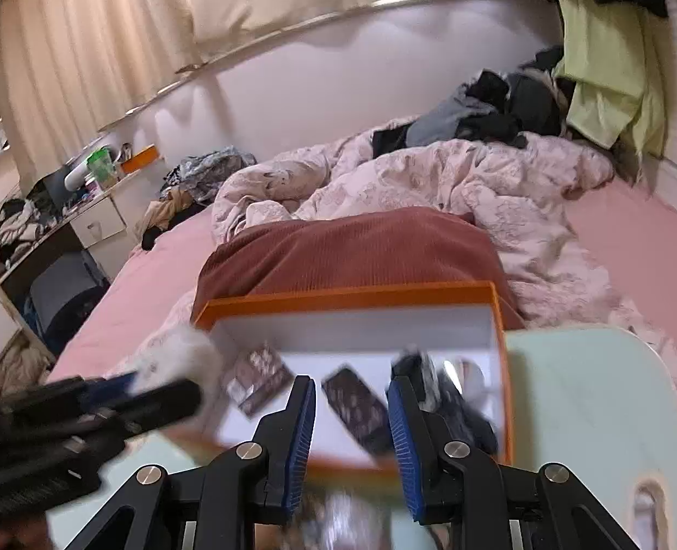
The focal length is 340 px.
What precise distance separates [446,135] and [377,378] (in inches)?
31.44

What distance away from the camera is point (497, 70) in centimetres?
98.6

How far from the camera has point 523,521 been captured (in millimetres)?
55

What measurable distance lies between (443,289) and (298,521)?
17.7cm

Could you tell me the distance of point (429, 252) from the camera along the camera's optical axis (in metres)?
0.309

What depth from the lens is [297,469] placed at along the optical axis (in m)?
0.068

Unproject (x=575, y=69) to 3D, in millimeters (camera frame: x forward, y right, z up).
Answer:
(595, 617, 567)

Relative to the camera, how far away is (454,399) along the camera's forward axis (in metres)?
0.176

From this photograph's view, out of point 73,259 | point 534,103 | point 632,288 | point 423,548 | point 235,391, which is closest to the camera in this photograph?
point 423,548

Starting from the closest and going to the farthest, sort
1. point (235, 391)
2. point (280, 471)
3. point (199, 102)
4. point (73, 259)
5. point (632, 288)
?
point (280, 471)
point (235, 391)
point (632, 288)
point (199, 102)
point (73, 259)

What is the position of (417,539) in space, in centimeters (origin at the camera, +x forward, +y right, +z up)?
(14.5, 4.5, -15.2)

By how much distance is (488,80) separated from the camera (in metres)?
0.817

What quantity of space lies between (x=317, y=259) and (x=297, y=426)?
0.259 m

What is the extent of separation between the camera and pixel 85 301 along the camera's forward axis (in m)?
1.352

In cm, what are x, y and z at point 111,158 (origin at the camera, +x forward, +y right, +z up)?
(119.1, -102.0, 54.8)

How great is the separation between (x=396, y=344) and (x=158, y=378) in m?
0.184

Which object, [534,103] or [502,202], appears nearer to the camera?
[502,202]

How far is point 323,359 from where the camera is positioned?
0.924ft

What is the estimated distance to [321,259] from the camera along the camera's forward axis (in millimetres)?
332

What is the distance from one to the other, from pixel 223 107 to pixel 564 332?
4.786 ft

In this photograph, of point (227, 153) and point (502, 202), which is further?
point (227, 153)

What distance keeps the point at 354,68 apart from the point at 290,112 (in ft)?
1.034

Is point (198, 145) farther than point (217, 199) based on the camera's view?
Yes
